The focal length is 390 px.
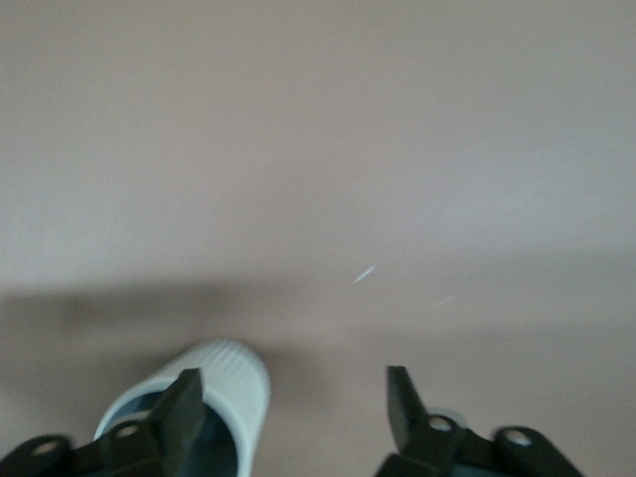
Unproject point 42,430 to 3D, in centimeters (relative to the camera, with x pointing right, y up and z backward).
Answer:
(-21.2, -14.5, -29.1)

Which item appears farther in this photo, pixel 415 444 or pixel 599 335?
pixel 599 335

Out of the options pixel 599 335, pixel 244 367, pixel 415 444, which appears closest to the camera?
pixel 415 444

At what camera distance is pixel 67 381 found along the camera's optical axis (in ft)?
0.954

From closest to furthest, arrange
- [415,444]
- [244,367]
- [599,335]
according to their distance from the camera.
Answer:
[415,444] < [244,367] < [599,335]

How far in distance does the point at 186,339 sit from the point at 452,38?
30.3 centimetres

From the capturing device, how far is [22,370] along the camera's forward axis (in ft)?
0.957

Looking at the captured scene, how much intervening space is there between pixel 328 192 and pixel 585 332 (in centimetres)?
21.8

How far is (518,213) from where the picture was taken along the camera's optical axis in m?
0.285

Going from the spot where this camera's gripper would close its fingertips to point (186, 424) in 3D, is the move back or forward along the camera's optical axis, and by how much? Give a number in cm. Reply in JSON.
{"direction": "back", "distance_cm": 3.1}

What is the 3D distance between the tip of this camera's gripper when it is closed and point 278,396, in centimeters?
13.7

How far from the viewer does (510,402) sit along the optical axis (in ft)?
0.930

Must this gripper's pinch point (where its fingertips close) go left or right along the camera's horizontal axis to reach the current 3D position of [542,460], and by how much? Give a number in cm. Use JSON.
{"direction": "right", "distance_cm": 6.4}

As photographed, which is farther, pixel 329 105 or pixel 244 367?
pixel 329 105

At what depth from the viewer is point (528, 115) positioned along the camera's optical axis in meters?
0.286

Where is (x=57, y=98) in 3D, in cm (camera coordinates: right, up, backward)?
(-20.3, 10.9, -29.4)

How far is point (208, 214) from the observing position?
29.0 centimetres

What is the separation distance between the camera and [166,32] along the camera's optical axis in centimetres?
29.2

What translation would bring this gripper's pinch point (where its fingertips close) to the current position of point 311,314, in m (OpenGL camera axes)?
(0.004, 0.004, -0.123)

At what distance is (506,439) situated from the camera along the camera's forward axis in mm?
100

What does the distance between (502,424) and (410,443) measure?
9.05 inches

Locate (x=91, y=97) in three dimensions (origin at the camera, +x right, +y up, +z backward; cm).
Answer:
(-17.6, 11.0, -29.3)

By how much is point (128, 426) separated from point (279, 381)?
187 mm

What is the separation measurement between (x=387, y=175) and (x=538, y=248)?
125 mm

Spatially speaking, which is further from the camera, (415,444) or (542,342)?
(542,342)

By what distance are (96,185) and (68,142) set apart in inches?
1.59

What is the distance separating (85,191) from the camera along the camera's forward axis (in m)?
0.292
